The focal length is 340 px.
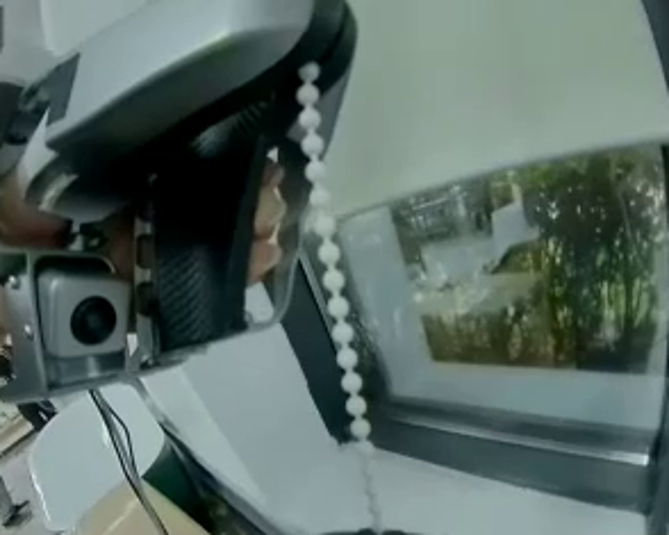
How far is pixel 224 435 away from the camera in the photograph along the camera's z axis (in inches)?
26.32

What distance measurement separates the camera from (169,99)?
0.08 metres

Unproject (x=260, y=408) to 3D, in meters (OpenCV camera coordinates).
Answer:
(-0.175, 0.311, 0.728)

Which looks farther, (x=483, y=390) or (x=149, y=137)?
(x=483, y=390)

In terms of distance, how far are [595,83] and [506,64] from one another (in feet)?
0.32

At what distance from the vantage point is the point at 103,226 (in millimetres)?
130

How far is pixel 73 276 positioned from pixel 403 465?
76.0cm

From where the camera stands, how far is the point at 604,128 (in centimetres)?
29.7

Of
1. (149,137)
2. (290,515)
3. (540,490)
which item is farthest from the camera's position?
(290,515)

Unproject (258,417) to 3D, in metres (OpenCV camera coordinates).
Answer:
(-0.181, 0.330, 0.721)

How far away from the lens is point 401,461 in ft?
2.27

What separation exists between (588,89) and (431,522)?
27.84 inches

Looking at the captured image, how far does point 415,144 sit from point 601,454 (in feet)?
2.03

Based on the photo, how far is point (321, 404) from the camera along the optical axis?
81.1 cm

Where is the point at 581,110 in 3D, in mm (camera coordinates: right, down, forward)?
(248, -181, 309)

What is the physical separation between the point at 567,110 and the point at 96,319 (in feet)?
1.41

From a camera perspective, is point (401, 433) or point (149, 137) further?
point (401, 433)

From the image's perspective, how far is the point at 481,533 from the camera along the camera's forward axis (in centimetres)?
43.5

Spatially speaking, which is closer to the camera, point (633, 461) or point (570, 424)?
point (633, 461)

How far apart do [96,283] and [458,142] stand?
0.42 metres

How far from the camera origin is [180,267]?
0.12m

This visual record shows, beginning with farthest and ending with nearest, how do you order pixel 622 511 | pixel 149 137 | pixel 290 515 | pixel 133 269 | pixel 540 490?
pixel 290 515, pixel 540 490, pixel 622 511, pixel 133 269, pixel 149 137

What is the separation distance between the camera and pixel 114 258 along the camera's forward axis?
0.13 m
